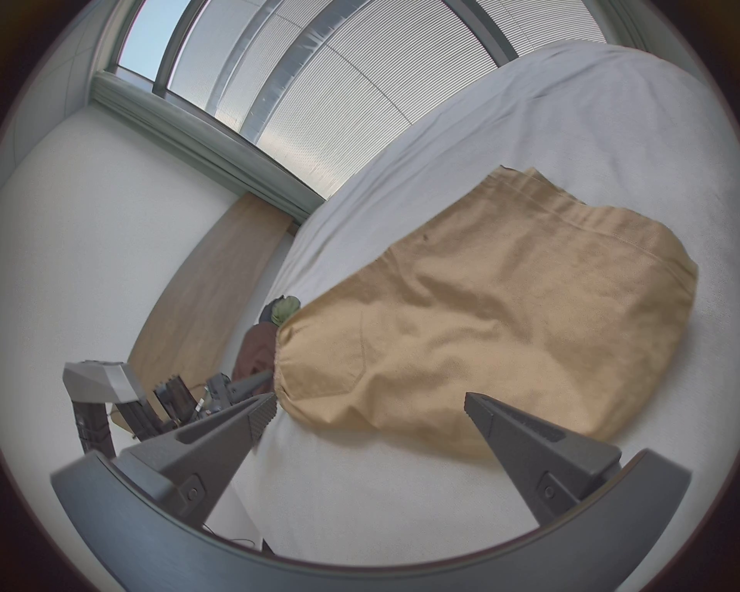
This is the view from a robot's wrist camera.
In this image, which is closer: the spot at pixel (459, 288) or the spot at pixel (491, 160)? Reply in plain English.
Of the spot at pixel (491, 160) and the spot at pixel (459, 288), the one nearer the lens is the spot at pixel (459, 288).
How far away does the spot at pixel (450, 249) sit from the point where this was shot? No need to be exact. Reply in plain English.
In camera coordinates, the spot at pixel (450, 249) has a depth of 209 mm.
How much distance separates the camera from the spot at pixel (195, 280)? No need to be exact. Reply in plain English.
The spot at pixel (195, 280) has a depth from the camera of 789 mm.
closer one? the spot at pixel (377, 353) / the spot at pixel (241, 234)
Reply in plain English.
Out of the spot at pixel (377, 353) and the spot at pixel (241, 234), closest to the camera is the spot at pixel (377, 353).
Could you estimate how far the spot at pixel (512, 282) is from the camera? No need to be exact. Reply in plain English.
In camera coordinates, the spot at pixel (512, 282) has a depth of 152 mm.
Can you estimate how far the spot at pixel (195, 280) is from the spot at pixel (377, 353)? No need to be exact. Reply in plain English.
A string stretched from the spot at pixel (377, 353) to the spot at pixel (195, 280) would measure 1049 mm.
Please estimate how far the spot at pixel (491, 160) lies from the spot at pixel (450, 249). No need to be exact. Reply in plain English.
The direct distance between the spot at pixel (491, 160) and the spot at pixel (450, 249) works out to 188 mm.
